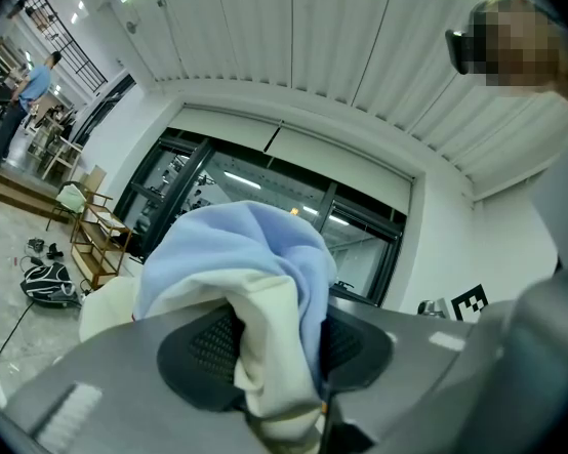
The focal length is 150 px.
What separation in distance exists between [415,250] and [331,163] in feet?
3.920

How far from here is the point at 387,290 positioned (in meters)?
1.334

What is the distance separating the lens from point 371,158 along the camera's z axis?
1.532m

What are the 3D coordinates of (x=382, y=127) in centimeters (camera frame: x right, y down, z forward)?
(108.2, -106.8, 134.3)

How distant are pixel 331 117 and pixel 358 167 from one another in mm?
617

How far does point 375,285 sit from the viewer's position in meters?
1.471

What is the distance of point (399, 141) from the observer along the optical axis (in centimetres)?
132.6

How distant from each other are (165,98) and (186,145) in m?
1.118

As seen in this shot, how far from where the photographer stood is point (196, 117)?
1.754 m

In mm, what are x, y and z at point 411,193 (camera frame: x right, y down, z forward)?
(1478, -380, 1487)

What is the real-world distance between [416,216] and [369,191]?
558 mm

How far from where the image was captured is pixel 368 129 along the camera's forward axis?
1356 mm

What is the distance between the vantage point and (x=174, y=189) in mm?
1561

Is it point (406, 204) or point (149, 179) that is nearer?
point (406, 204)

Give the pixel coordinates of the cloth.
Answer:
(259,260)

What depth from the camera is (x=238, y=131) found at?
1.653m

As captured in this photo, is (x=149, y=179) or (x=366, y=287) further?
(x=149, y=179)
